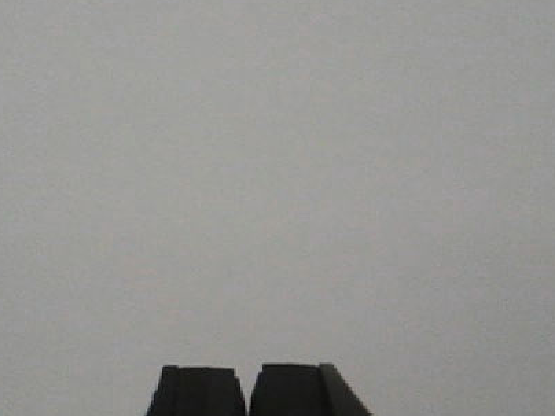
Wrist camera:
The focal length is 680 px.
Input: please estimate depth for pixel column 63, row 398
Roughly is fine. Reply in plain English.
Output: The camera is 68 centimetres from pixel column 63, row 398.
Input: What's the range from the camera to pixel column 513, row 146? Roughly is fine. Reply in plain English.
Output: It's about 72 centimetres away.
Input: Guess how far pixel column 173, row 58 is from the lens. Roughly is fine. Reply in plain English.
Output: Pixel column 173, row 58 sits about 66 centimetres away.
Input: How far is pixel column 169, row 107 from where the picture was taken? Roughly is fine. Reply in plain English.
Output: It's 67 centimetres away.
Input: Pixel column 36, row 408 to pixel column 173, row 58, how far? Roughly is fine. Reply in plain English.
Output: Looks like 38 centimetres.
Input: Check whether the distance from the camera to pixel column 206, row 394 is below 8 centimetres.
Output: no
